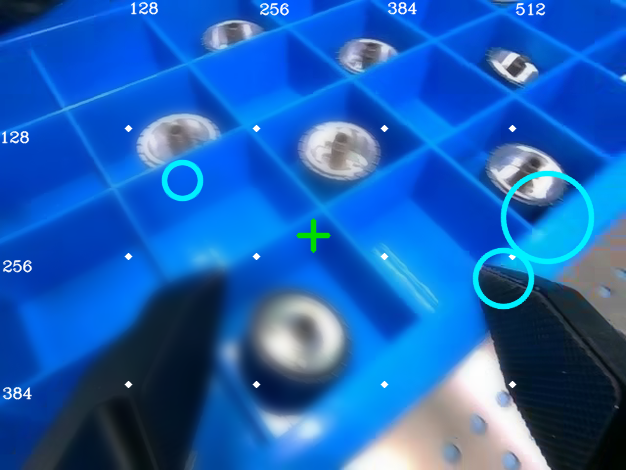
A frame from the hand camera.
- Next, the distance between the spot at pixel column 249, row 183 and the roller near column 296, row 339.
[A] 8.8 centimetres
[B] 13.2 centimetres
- [A]
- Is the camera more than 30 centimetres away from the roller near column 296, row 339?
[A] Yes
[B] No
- [B]
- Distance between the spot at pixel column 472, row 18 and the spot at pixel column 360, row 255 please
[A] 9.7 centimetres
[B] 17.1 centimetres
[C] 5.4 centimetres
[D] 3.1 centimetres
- [B]
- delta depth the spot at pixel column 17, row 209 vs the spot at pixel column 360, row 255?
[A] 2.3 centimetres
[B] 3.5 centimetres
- [B]
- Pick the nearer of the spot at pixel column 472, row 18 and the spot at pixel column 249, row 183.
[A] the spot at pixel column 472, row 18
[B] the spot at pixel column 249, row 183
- [B]
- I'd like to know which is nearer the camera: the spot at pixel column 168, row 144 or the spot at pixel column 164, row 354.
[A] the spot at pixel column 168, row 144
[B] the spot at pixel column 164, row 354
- [B]
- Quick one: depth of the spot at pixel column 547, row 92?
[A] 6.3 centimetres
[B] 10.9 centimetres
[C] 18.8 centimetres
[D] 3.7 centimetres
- [C]
